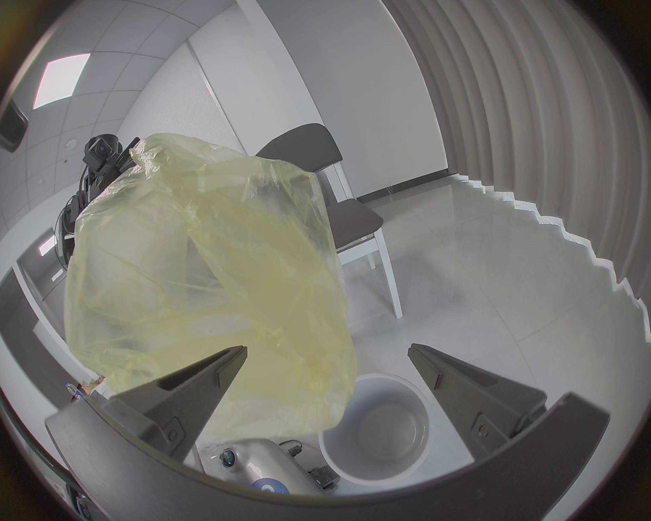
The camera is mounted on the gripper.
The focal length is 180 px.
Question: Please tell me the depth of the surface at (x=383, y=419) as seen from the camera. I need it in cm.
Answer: The surface at (x=383, y=419) sits about 39.9 centimeters away.

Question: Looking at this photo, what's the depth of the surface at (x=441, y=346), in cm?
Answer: Close to 50.8 centimeters.

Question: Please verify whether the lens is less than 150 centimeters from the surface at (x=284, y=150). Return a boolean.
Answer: True

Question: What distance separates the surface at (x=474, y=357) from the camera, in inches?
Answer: Maybe 16.5 inches.

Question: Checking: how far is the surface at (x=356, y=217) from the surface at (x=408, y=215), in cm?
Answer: Estimated: 100.4 centimeters.

